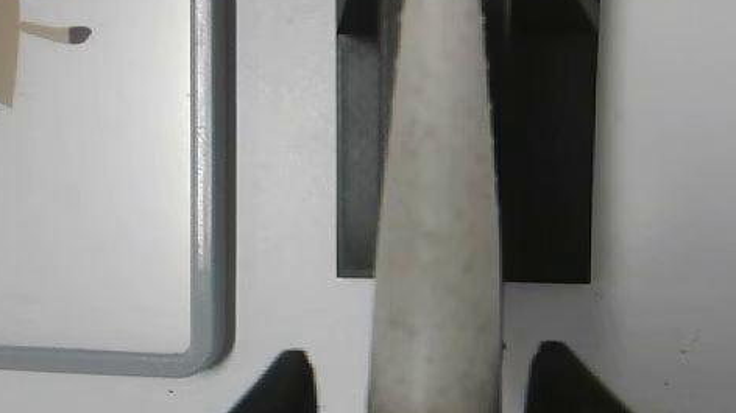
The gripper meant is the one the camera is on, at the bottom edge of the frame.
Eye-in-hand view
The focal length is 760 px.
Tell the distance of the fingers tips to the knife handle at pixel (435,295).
The knife handle at pixel (435,295) sits 1.2 inches from the gripper's fingertips.

